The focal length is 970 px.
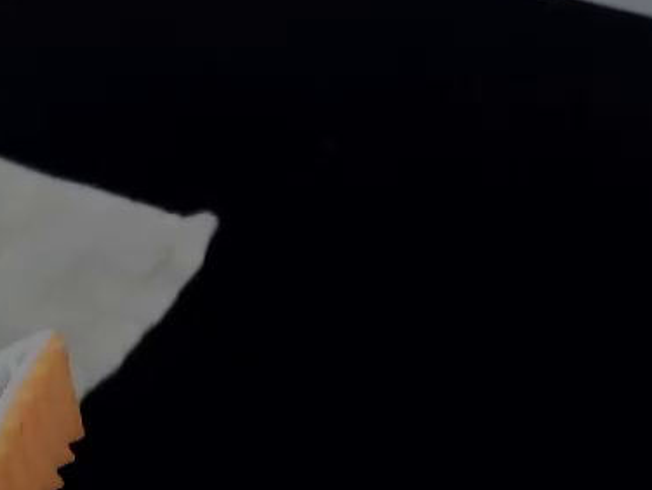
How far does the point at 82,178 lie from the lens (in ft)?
1.56

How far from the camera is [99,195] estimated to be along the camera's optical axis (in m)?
0.46

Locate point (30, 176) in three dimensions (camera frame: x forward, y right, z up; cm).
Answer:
(46.8, -15.2, 3.4)

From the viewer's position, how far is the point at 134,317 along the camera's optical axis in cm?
39.6

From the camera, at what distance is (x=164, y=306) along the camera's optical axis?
1.327 feet

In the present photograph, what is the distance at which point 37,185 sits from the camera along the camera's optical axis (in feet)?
1.52

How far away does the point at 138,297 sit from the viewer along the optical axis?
0.41 m

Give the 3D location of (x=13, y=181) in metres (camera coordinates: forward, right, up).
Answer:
(0.460, -0.159, 0.030)

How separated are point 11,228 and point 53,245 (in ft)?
0.08

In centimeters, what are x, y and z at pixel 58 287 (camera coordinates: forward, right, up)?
(40.2, -11.7, -1.9)

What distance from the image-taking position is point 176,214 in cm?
46.1

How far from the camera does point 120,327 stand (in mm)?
389

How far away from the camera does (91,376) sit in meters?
0.36

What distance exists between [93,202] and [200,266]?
0.230 ft
